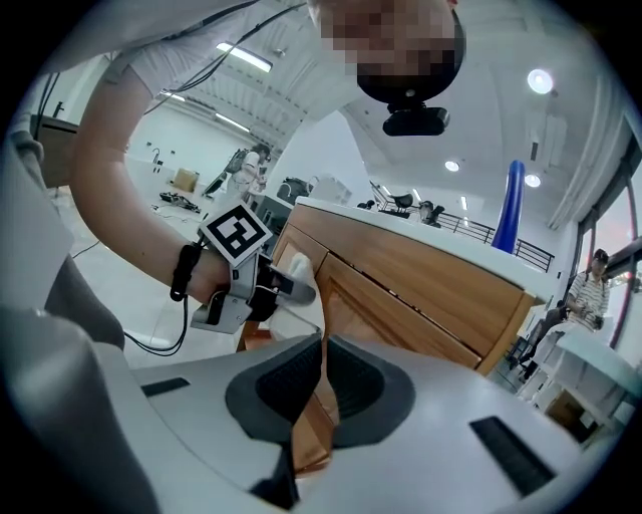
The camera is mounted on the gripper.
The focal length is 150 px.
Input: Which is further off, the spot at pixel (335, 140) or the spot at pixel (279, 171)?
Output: The spot at pixel (335, 140)
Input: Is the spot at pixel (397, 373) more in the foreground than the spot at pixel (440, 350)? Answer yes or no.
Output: Yes
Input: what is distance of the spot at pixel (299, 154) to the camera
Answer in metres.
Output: Roughly 2.83 metres
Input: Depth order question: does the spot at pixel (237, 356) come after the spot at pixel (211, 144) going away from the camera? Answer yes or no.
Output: No
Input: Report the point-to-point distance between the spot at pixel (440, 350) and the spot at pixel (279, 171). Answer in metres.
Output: Roughly 3.35 metres
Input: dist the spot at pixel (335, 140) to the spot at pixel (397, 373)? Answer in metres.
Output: Roughly 4.33 metres
